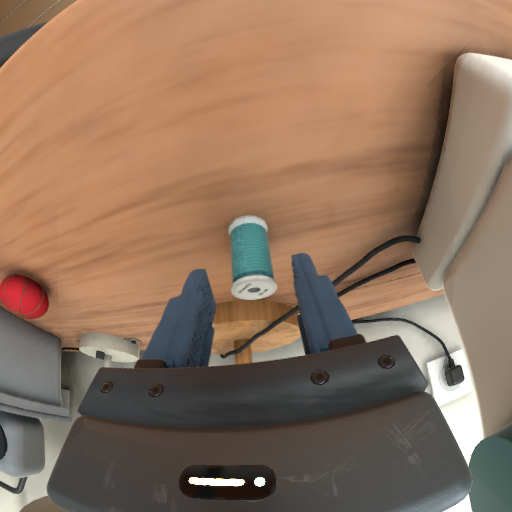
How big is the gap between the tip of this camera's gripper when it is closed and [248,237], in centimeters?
3.0

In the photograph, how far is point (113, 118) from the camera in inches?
3.98

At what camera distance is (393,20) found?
2.67 inches

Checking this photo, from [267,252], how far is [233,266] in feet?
0.078

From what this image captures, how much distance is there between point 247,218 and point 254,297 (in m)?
0.054

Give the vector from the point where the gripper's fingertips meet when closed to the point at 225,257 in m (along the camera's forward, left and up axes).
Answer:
(0.060, 0.023, 0.014)

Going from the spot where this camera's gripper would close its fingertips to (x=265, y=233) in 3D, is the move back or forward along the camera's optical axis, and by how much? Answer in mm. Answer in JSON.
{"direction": "forward", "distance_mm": 22}

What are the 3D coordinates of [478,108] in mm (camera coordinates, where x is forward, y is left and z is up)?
(71, -104, 69)

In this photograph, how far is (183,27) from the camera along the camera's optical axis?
0.235 ft

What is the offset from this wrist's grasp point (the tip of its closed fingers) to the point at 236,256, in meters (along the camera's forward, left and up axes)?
(0.007, 0.010, 0.015)

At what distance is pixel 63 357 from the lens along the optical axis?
499 mm

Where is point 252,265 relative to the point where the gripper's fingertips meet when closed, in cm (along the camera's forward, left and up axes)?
(-0.1, 0.0, 1.0)

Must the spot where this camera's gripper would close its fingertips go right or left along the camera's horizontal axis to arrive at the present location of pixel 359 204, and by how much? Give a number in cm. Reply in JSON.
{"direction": "right", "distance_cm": 7.9}

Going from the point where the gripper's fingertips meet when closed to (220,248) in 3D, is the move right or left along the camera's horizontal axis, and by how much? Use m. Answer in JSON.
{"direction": "left", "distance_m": 0.026}

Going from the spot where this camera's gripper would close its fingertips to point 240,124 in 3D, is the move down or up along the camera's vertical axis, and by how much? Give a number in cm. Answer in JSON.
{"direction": "up", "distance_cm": 8.2}

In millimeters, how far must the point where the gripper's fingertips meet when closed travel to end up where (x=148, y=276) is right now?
124

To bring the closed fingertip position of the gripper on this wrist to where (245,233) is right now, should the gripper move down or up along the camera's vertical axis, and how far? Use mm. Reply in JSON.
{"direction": "up", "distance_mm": 30}

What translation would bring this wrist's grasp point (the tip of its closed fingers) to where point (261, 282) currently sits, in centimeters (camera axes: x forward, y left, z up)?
(-0.3, -0.6, 0.0)

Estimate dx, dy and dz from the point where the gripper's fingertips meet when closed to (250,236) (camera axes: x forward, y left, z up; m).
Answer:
(0.012, 0.001, 0.028)

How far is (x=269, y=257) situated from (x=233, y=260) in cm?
2.3
